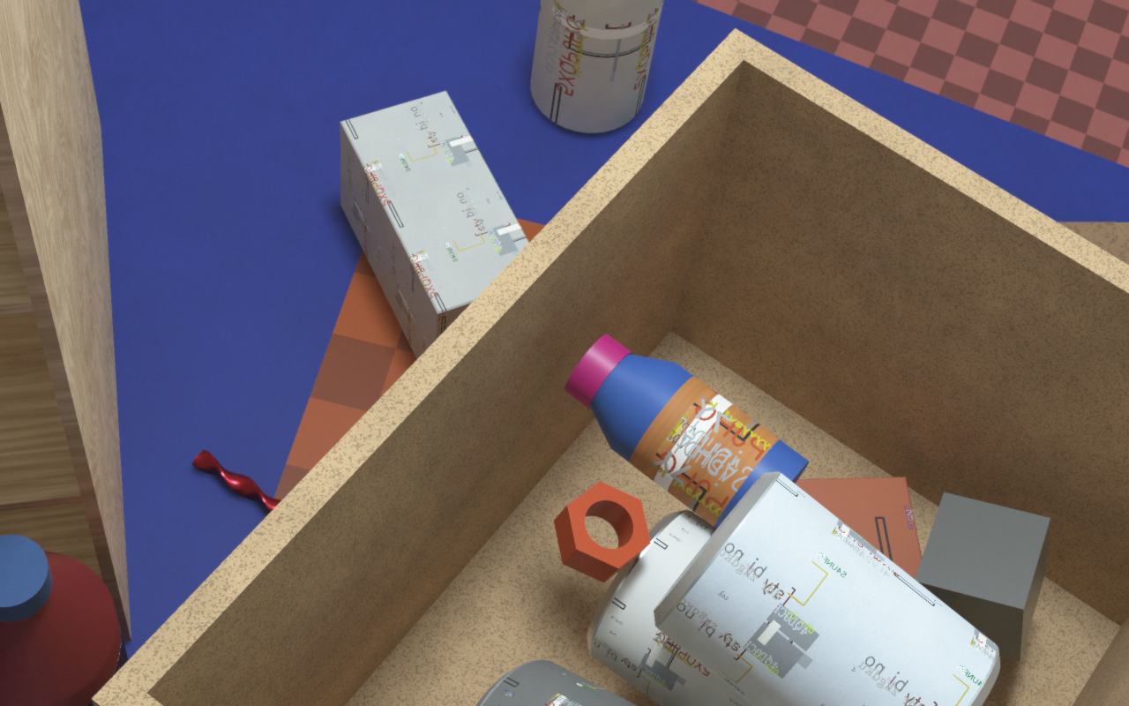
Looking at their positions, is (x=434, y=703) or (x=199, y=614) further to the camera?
(x=434, y=703)

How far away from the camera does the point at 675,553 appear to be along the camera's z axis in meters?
0.75

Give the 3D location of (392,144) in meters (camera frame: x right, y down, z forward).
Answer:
(-0.088, -0.107, 0.951)

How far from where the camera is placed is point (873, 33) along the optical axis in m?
2.03

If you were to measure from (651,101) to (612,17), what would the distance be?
111 mm

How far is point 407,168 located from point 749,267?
18.2cm

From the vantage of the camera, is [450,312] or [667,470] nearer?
[667,470]

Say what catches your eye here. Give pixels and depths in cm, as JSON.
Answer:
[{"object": "bottle", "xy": [678, 429], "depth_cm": 75.0}, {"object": "can", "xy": [818, 614], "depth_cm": 65.2}]

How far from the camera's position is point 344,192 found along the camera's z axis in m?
1.00

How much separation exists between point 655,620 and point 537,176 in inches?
16.17

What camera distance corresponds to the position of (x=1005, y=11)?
206.7 centimetres

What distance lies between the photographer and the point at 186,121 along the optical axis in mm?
1038

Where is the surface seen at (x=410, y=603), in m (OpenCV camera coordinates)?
(-0.071, 0.116, 0.856)

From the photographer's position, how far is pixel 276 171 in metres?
1.02

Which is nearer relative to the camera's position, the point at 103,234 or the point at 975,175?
the point at 975,175

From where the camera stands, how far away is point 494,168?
3.417 feet

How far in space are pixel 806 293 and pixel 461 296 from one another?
0.550 feet

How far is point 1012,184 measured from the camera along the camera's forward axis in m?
1.07
